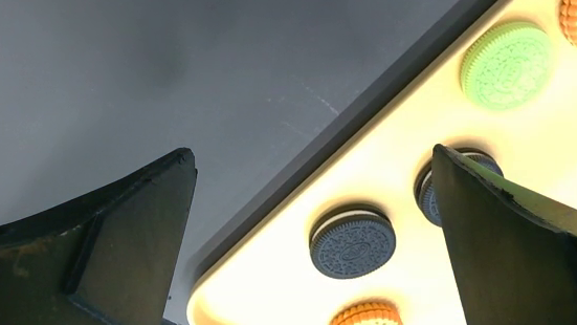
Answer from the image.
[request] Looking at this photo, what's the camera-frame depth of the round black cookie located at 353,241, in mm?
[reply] Approximately 210 mm.
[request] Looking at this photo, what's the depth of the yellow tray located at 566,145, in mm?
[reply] Approximately 220 mm.
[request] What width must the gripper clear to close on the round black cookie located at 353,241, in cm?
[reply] Approximately 4.4 cm.
